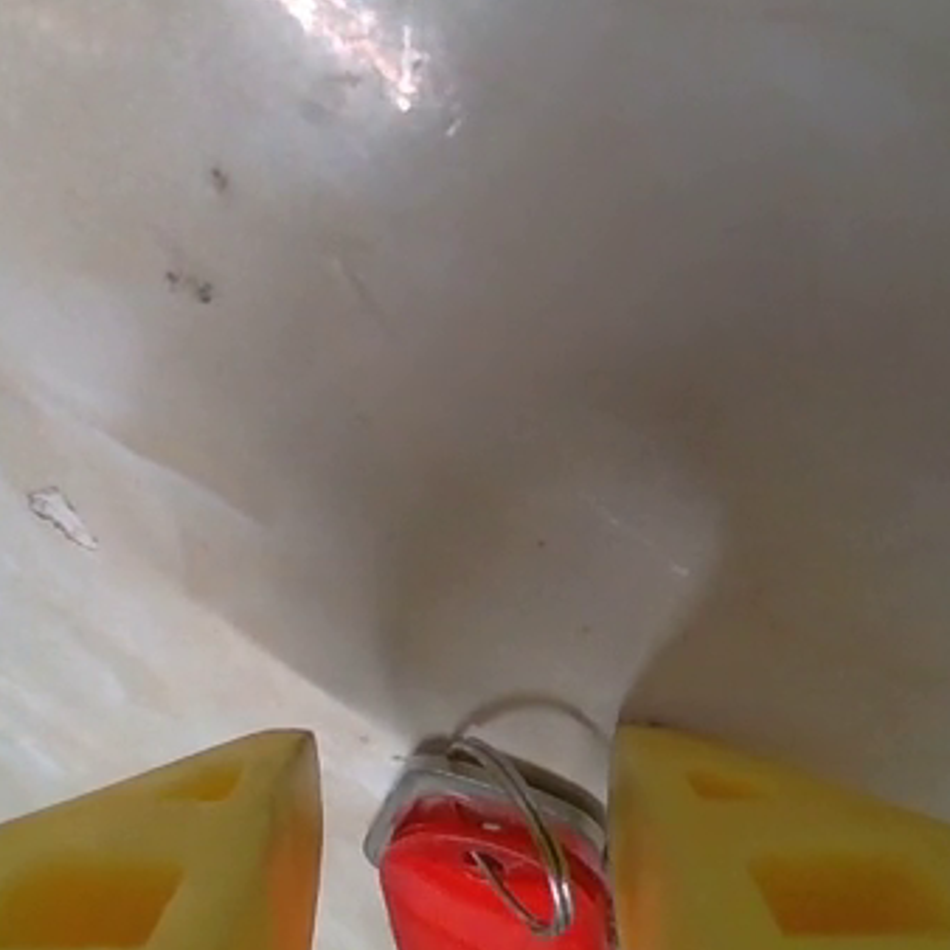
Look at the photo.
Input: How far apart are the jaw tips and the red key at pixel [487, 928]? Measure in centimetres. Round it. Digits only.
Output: 2
